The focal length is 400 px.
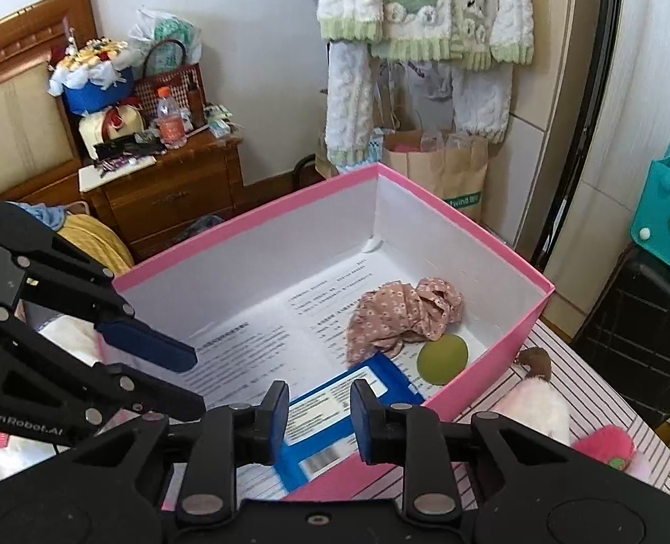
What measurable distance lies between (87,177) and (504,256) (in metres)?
0.974

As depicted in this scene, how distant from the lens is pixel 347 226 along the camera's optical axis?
38.0cm

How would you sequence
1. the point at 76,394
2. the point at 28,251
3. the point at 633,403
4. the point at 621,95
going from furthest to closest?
the point at 633,403 → the point at 621,95 → the point at 28,251 → the point at 76,394

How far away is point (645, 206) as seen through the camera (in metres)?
0.580

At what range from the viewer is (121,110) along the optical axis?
893 millimetres

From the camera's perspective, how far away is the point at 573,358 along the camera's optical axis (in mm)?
322

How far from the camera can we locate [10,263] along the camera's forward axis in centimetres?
12.7

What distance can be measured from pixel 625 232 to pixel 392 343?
84.1 centimetres

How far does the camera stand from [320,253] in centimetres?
37.9

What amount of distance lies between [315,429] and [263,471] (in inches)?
1.94

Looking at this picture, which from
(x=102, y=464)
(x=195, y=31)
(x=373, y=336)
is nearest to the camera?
(x=102, y=464)

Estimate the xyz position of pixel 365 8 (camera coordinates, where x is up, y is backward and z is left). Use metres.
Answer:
(0.515, -0.640, -0.065)

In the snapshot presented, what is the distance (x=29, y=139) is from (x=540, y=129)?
1.433m

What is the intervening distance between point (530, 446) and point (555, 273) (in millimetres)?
1124

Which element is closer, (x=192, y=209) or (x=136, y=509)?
(x=136, y=509)

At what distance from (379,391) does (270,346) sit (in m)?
0.104

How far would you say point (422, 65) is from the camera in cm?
111.2

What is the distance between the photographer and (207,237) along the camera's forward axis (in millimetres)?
285

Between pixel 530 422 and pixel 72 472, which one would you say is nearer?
pixel 72 472

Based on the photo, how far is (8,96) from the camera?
722mm

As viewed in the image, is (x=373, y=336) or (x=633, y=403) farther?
(x=633, y=403)

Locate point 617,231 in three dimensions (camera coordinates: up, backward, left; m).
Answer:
(0.117, -0.804, -0.711)

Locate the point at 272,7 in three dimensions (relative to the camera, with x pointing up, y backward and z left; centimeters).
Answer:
(89.1, -109.2, 19.5)
